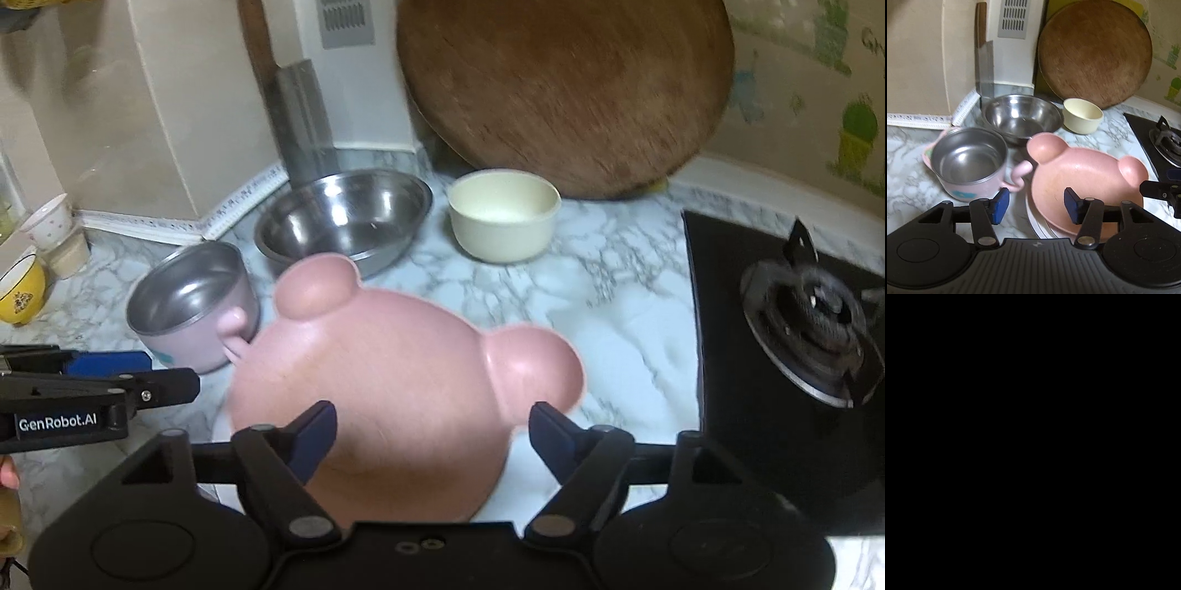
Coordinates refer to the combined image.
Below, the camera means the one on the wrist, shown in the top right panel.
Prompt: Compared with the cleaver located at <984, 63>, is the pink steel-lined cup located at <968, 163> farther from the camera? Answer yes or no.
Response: no

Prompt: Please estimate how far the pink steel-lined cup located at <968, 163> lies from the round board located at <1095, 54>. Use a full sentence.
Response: Going straight from the pink steel-lined cup located at <968, 163> to the round board located at <1095, 54> covers 17.5 inches.

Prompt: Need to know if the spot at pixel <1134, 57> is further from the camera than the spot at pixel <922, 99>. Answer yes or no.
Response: yes

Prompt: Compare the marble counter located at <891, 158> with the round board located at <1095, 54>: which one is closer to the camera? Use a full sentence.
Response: Looking at the marble counter located at <891, 158> and the round board located at <1095, 54>, the camera sits closer to the marble counter.

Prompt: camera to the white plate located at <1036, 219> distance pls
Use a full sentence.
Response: The distance between the lens and the white plate located at <1036, 219> is 8.7 inches.

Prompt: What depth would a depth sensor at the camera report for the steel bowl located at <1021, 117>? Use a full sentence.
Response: The depth of the steel bowl located at <1021, 117> is 18.0 inches.

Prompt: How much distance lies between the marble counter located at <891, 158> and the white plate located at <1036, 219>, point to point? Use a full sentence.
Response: The estimated distance from the white plate located at <1036, 219> to the marble counter located at <891, 158> is 14.1 inches.

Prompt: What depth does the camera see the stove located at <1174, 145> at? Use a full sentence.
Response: Looking through the camera, the stove located at <1174, 145> is about 16.2 inches away.

